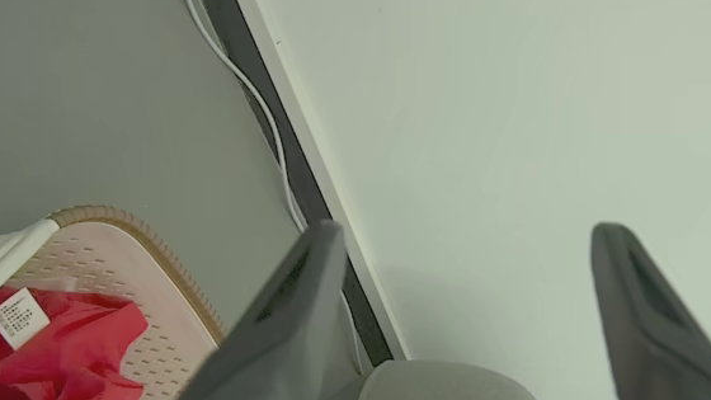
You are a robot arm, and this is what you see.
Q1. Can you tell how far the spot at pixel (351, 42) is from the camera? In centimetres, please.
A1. Close to 66.0 centimetres.

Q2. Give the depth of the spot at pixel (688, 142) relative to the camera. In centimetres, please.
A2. Looks like 59.1 centimetres.

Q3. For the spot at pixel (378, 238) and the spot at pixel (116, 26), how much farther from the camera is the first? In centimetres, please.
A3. Something like 24.3 centimetres.

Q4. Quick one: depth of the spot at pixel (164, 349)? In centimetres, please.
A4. Around 47.5 centimetres.

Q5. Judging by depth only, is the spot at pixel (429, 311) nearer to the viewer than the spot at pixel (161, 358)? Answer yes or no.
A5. no

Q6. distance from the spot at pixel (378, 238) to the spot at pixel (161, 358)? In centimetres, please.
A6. Looks like 38.5 centimetres.

